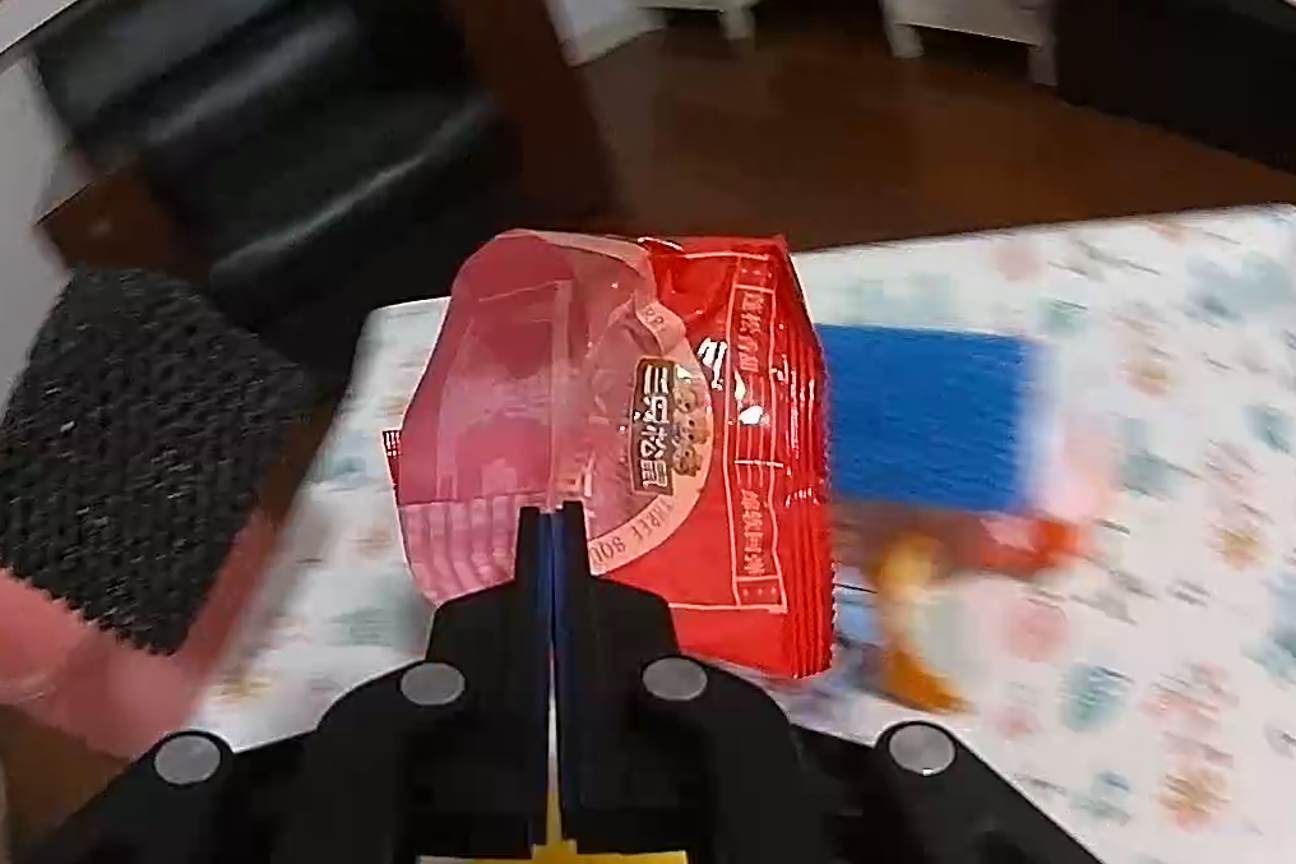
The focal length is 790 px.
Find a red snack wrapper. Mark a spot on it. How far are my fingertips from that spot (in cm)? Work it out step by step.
Where the fingertips would meet: at (558, 549), depth ≈ 12.9 cm
Red snack wrapper: at (652, 378), depth ≈ 14.2 cm
Ahead = object depth - fingertip depth = 14.2 - 12.9 = 1.3 cm
Right of the fingertips ≈ 1.7 cm
Down from the fingertips ≈ -2.8 cm
Straight-line distance = √(ahead² + right² + down²) = √(1.3² + 1.7² + (-2.8)²) = 3.5 cm
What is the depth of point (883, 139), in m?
1.345
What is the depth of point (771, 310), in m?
0.147
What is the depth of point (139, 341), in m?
0.202
